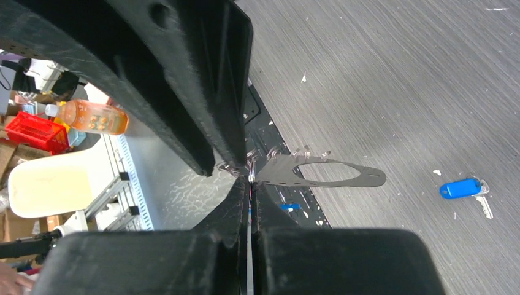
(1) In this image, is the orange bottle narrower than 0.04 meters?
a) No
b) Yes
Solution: a
